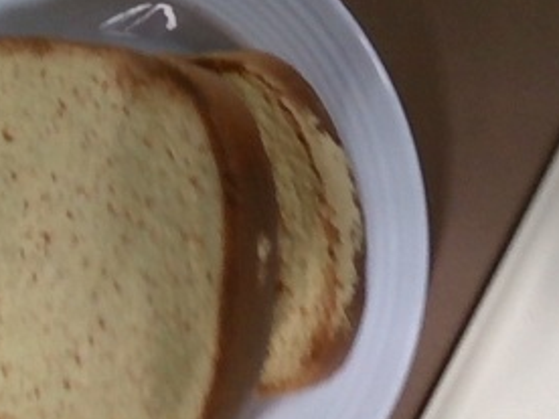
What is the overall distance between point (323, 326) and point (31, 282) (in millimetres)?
79

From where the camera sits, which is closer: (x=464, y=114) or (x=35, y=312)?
(x=35, y=312)

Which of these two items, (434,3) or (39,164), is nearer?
(39,164)

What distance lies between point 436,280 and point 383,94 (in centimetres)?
6.6

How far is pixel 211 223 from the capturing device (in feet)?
0.642

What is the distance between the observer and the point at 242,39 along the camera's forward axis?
0.239 m

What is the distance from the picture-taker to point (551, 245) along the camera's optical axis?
0.764 feet

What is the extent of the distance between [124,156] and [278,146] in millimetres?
41

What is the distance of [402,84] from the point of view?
244 mm

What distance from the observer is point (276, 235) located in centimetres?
21.3

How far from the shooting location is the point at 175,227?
0.199 m

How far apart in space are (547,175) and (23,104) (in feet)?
0.496

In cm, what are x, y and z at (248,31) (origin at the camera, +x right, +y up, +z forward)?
(-0.9, 5.3, 23.7)

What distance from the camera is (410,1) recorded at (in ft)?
0.790

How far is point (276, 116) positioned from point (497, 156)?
0.235 feet

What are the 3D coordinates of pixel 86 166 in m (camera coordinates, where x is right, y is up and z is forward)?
(-0.049, 0.011, 0.208)

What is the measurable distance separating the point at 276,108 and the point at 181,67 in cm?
2.8

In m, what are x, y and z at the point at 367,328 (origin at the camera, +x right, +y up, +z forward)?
(0.026, -0.035, 0.229)

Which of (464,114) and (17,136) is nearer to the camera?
(17,136)

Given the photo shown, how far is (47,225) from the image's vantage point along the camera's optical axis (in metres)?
0.214

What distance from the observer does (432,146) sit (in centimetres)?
24.3
